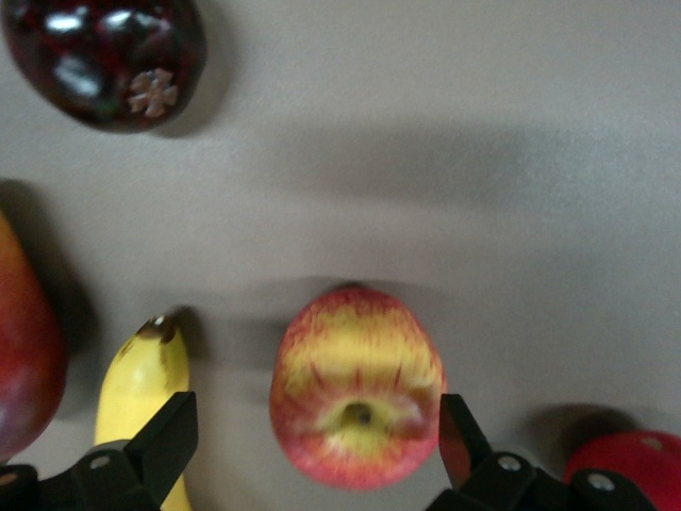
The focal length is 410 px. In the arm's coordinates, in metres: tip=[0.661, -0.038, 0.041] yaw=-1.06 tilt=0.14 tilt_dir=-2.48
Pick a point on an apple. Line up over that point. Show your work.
Apple: pixel (359, 402)
Spot straight below the gripper: (318, 416)
Error right in the image: about 0.016 m
Error up in the image: about 0.014 m
Image right, in the arm's axes = (cos(yaw), sin(yaw)) = (cos(-1.06), sin(-1.06)) = (0.489, -0.872)
Image up, in the arm's axes = (-sin(yaw), cos(yaw)) = (0.872, 0.489)
Move = error right * image right + error up * image up = 0.016 * (0.489, -0.872) + 0.014 * (0.872, 0.489) = (0.020, -0.007) m
Target = tip + move = (0.661, -0.038) + (0.020, -0.007) = (0.681, -0.045) m
Length of the move = sqrt(0.020^2 + (-0.007)^2) = 0.021 m
Lined up already (within 0.02 m)? 0.021 >= 0.02, so no
